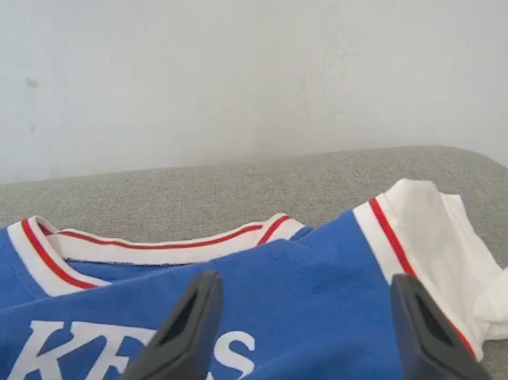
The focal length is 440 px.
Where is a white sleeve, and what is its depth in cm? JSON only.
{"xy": [422, 238], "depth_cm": 23.2}
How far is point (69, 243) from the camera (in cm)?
27.1
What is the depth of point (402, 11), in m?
0.444
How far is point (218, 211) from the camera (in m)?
0.319
